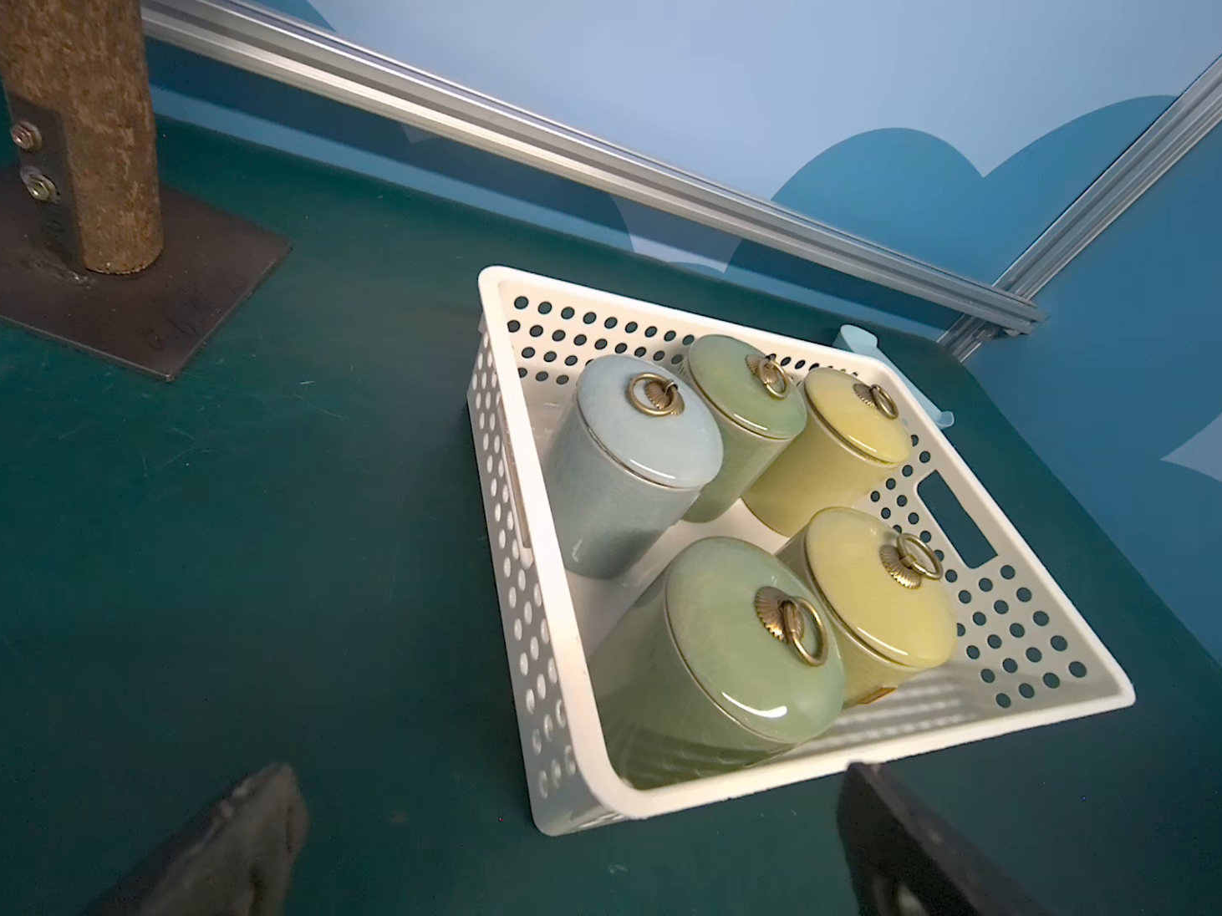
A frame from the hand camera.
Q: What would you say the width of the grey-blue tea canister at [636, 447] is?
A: Just about 0.071m.
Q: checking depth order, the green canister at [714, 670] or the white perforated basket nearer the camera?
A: Closer: the green canister
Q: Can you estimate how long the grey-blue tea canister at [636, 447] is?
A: Around 0.105m long.
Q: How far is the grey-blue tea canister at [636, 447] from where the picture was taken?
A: About 0.243m.
